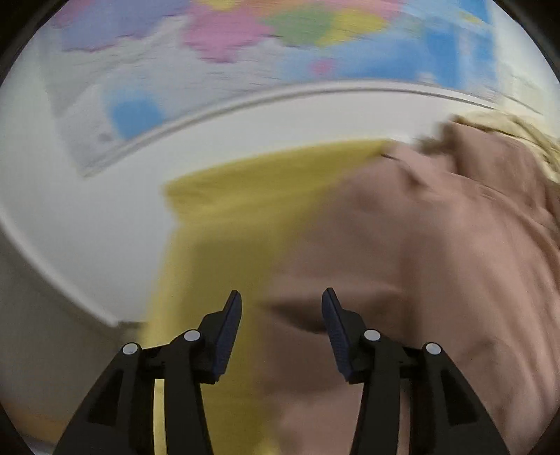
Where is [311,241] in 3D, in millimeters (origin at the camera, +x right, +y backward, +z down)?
(30, -214, 1)

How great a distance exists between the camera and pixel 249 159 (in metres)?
0.345

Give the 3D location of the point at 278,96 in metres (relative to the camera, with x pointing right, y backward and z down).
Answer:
(-0.005, -0.281, -0.223)

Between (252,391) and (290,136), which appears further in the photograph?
(290,136)

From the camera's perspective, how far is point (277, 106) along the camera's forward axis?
295 mm

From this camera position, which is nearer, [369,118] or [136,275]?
[369,118]

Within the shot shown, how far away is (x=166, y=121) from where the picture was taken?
0.291m

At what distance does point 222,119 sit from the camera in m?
0.304

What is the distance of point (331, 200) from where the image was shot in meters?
0.230

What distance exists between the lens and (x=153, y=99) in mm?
254

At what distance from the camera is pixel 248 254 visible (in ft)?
0.879

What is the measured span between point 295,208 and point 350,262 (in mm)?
140

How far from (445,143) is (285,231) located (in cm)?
32.6

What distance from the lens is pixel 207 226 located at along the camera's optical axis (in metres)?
0.317

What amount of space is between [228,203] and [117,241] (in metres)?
0.442

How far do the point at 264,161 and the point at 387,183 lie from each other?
0.199 m

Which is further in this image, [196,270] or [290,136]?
[290,136]

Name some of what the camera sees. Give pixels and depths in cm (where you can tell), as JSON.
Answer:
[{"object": "yellow cloth", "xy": [238, 209], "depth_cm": 32.8}, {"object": "pink jacket", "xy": [420, 263]}]
